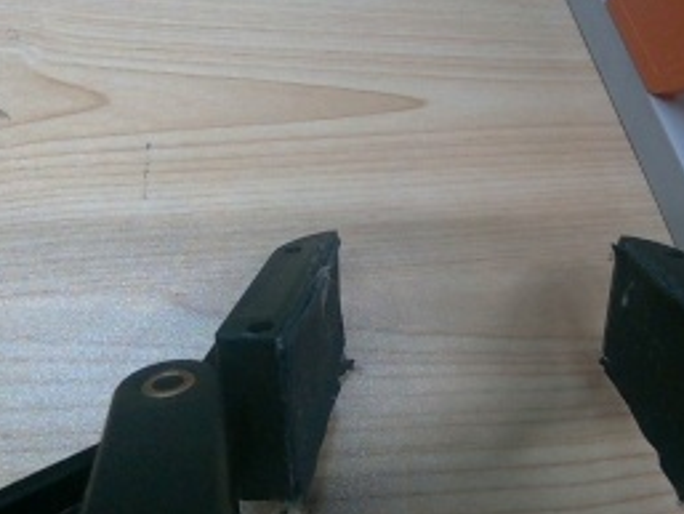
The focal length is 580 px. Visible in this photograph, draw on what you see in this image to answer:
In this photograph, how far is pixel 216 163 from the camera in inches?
5.10

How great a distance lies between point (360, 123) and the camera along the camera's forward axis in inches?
5.44

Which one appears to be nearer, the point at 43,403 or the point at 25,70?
the point at 43,403

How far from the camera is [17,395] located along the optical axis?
10.2cm

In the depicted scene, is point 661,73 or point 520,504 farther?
point 661,73

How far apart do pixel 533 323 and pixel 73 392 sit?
0.276 ft

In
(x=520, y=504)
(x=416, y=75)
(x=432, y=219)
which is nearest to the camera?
(x=520, y=504)

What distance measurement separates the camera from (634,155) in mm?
138

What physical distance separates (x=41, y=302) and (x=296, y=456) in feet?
0.206

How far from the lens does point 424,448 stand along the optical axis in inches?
3.91

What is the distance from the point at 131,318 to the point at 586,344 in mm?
87

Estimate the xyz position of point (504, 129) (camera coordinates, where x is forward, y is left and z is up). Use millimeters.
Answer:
(140, -40, 32)

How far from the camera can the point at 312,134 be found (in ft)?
0.445

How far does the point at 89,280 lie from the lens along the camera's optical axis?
0.373 feet

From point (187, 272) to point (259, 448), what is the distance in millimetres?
51

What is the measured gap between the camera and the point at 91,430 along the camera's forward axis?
0.100 m

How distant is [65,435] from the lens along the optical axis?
9.9 centimetres

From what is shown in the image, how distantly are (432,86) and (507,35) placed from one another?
0.033 meters

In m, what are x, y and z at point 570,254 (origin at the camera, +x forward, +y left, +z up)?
(0.122, -0.050, 0.001)

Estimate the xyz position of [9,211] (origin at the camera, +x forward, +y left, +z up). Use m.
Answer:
(0.121, 0.063, 0.009)

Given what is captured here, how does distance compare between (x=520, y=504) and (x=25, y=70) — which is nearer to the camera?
(x=520, y=504)

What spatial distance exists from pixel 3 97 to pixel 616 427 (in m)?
0.144

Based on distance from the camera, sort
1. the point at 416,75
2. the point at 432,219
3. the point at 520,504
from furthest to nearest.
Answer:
the point at 416,75, the point at 432,219, the point at 520,504
